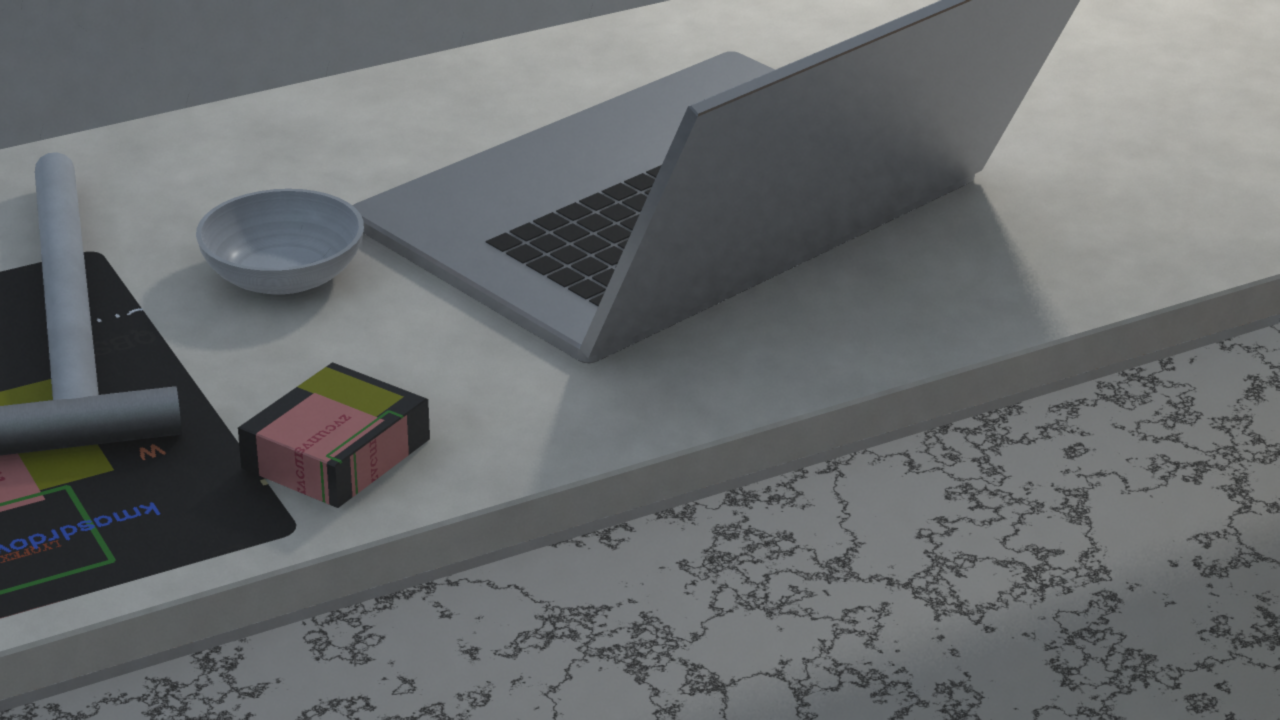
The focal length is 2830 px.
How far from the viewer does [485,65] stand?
6.418ft

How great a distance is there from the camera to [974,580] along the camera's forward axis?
8.197 feet

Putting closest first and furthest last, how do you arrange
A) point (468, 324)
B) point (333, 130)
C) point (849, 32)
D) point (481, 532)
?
point (481, 532) < point (468, 324) < point (333, 130) < point (849, 32)

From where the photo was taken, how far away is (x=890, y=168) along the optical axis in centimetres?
170.3

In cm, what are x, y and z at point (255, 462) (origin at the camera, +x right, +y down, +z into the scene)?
(-20.7, 5.5, 152.5)

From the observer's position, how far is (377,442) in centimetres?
151.5

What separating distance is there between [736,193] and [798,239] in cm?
12.5

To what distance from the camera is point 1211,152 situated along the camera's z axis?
185.0 centimetres

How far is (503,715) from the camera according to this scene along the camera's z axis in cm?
233.8

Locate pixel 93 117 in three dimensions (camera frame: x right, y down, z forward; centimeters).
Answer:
(-41.0, -18.2, 211.9)

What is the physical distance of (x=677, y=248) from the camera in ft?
5.187

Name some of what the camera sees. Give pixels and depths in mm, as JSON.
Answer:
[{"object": "bowl", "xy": [280, 239], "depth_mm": 1735}, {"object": "laptop", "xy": [720, 174], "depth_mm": 1541}]

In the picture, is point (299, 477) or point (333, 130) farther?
point (333, 130)

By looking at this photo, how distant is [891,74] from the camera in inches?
62.66

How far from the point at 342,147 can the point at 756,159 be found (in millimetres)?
394

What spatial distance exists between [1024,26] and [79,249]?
1.901 ft

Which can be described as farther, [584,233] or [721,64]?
[721,64]

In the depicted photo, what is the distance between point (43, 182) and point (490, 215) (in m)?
0.280
